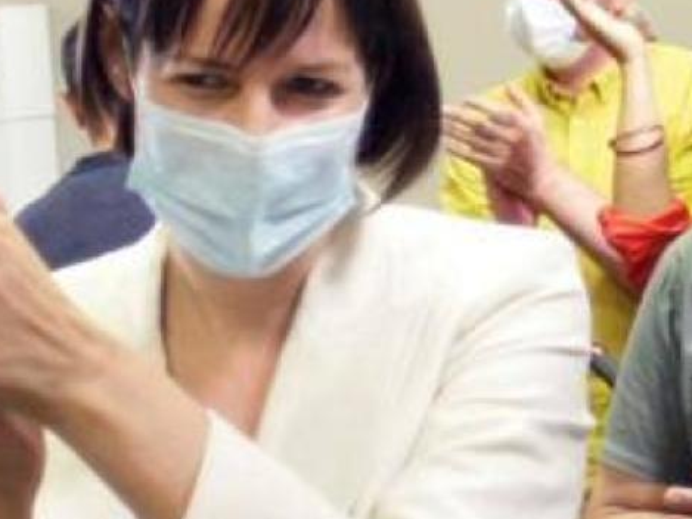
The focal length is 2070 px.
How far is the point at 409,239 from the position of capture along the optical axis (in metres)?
1.38

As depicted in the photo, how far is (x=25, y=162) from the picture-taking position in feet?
20.5

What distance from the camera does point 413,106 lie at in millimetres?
1433

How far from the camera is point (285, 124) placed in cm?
134

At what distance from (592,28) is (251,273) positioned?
7.41ft

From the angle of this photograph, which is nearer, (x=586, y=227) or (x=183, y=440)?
(x=183, y=440)

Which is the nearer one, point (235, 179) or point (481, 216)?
point (235, 179)

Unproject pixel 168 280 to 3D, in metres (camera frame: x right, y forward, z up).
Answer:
(-0.12, 1.42, -0.01)

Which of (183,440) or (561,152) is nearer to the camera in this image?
(183,440)

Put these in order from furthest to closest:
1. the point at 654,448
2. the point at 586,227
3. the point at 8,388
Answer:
the point at 586,227 → the point at 654,448 → the point at 8,388

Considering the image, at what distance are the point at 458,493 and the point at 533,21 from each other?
9.00ft

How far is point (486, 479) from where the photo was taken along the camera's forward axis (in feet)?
4.09

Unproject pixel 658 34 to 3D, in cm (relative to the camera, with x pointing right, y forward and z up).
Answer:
(89, 598, 64)

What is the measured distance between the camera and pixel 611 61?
3875mm

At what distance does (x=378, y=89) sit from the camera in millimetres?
1396

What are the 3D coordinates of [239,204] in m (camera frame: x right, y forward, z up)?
(-0.07, 1.34, 0.04)

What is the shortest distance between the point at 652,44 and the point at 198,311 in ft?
8.87

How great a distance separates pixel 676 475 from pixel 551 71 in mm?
1993

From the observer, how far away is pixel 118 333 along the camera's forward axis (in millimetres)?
1353

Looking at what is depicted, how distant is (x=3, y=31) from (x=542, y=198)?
10.8ft

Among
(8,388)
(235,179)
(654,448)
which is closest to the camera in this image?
(8,388)

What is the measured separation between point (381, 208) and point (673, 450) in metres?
0.71

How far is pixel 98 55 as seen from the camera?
4.82 feet
